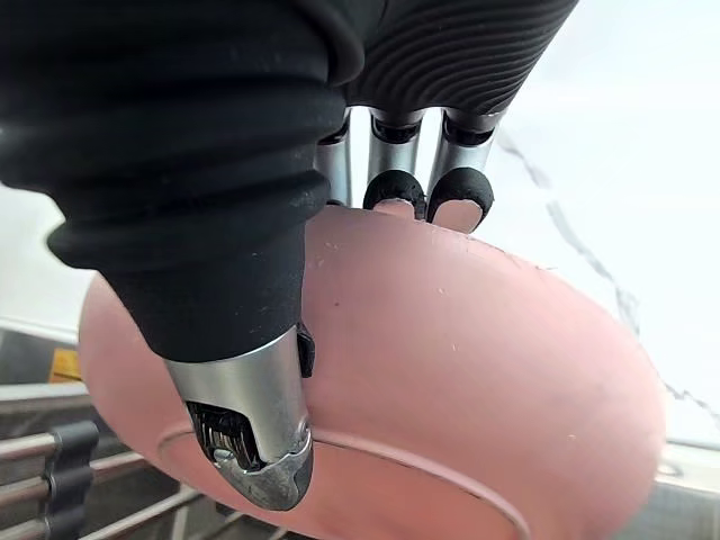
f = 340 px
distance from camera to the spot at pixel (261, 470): 73 millimetres
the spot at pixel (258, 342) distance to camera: 61 millimetres
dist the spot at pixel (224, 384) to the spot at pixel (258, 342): 10 millimetres
